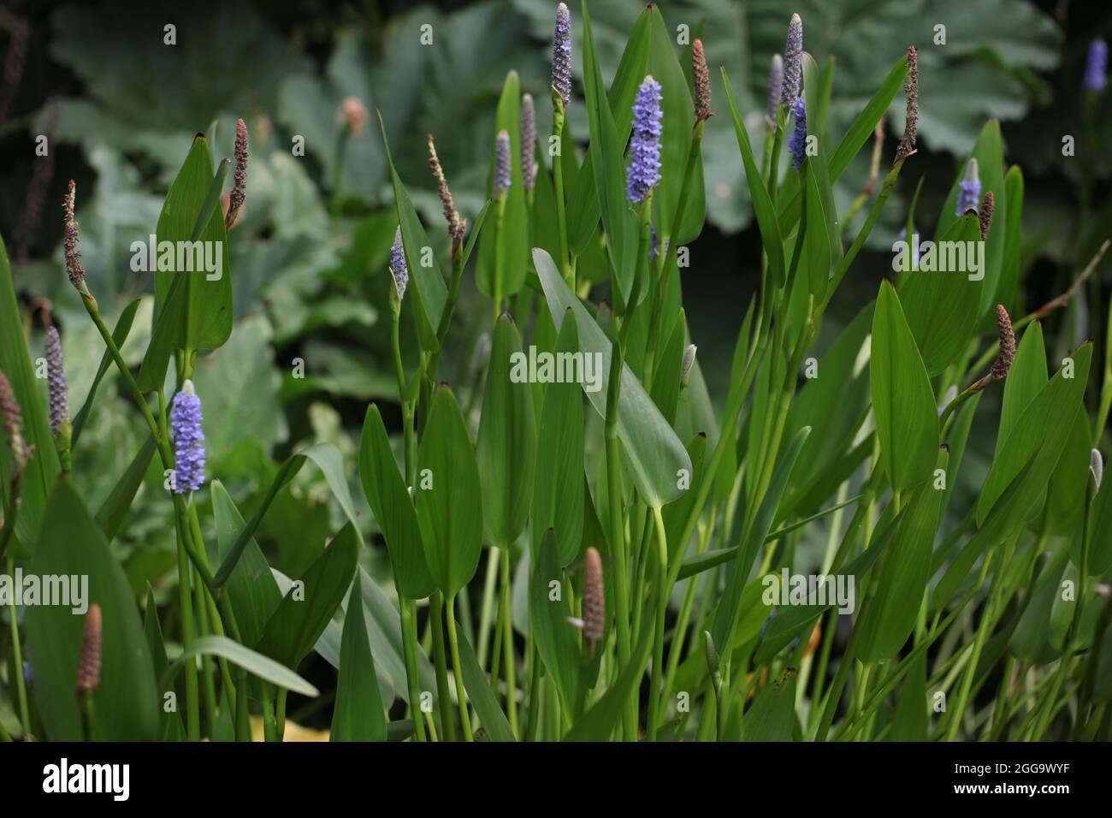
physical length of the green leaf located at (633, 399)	8.1 inches
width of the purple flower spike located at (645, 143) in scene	0.9 inches
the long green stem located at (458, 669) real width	0.3 inches
